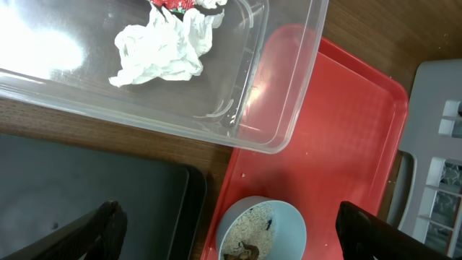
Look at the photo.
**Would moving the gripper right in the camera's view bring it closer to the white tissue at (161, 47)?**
No

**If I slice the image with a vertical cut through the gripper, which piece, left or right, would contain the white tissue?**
Left

